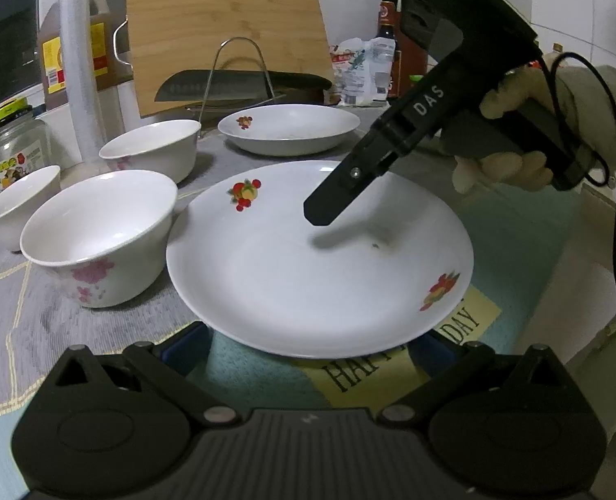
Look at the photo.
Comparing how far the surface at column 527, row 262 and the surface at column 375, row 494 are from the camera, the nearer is the surface at column 375, row 494.
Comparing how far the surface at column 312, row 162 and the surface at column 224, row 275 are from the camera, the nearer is the surface at column 224, row 275.
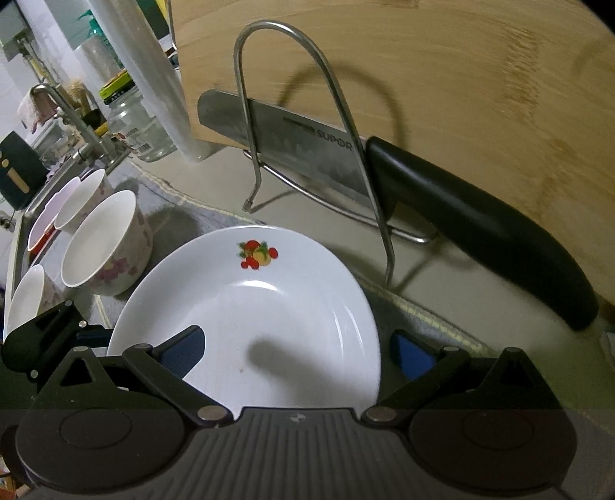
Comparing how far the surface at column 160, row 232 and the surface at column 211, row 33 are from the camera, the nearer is the surface at column 211, row 33.
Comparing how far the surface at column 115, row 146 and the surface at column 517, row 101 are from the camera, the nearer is the surface at column 517, row 101.
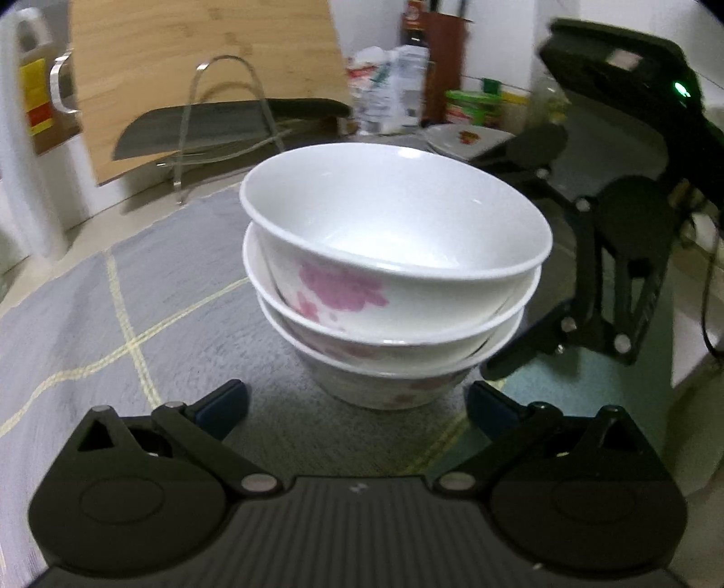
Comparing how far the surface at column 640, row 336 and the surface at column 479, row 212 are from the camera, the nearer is the surface at column 640, row 336.
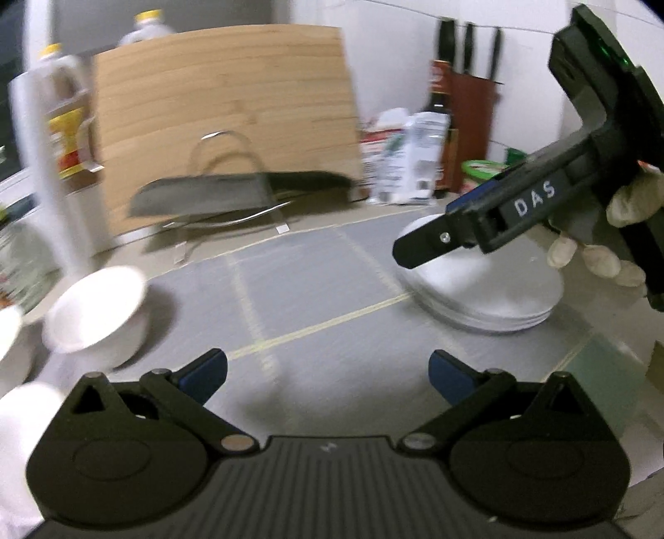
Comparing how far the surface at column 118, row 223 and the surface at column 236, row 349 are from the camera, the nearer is the surface at column 236, row 349.
